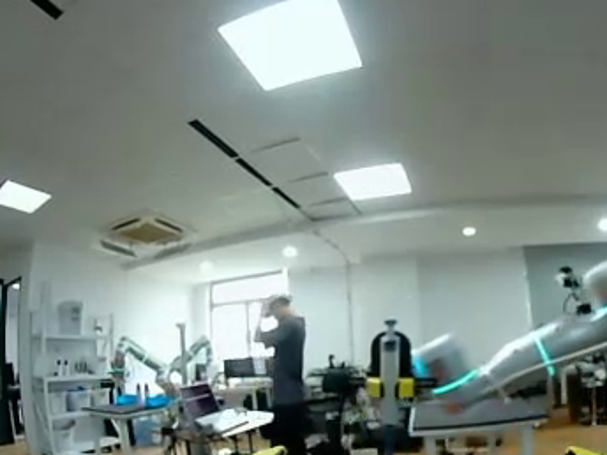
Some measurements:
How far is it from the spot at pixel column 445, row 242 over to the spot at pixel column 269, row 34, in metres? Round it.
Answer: The distance is about 3.93 metres.
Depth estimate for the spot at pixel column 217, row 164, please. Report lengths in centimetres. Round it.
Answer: The depth is 300 centimetres.
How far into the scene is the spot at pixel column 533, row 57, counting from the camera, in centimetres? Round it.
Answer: Its depth is about 170 centimetres.
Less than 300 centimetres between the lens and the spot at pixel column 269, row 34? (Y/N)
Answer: Y
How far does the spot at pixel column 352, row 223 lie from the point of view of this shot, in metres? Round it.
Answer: Its depth is about 4.09 metres.
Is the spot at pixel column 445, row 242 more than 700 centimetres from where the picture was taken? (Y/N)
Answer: N
